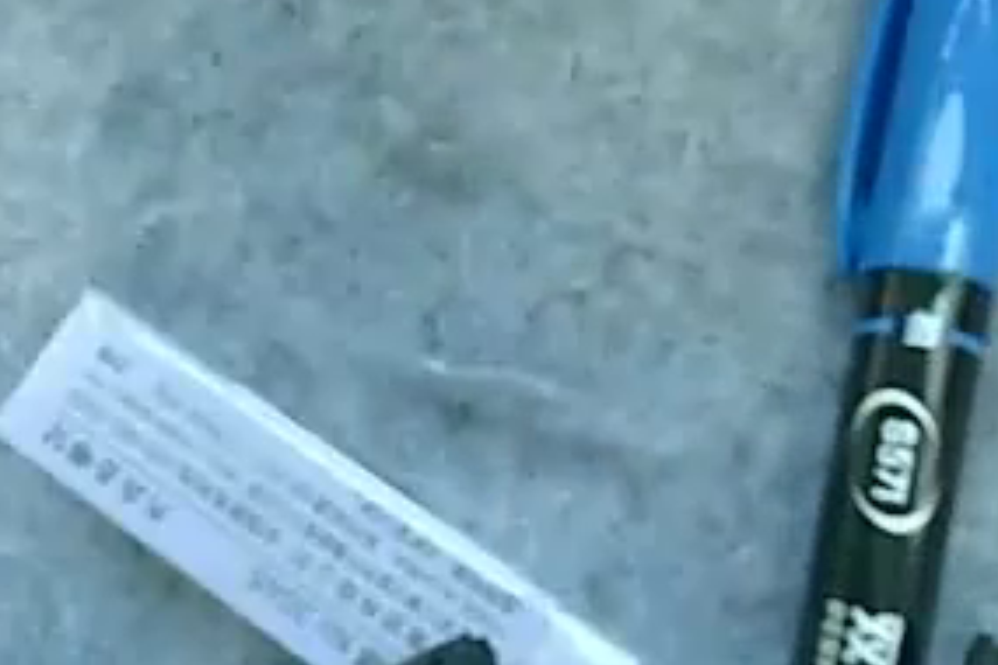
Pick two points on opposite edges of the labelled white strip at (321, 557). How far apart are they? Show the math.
Real size ~ 1.7 cm
Endpoints: (270, 635), (375, 478)
Size in pixels = sqrt((375 - 270)**2 + (635 - 478)**2) = 189 px
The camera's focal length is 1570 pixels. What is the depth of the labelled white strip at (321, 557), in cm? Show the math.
Distance from the camera = focal length * real size / size in pixels = 1570 * 1.7 / 189 = 14.1 cm
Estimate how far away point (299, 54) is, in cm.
15.9
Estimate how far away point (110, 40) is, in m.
0.163
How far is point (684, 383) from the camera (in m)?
0.142
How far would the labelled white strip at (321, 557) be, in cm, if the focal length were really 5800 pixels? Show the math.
Distance from the camera = focal length * real size / size in pixels = 5800 * 1.7 / 189 = 52.2 cm
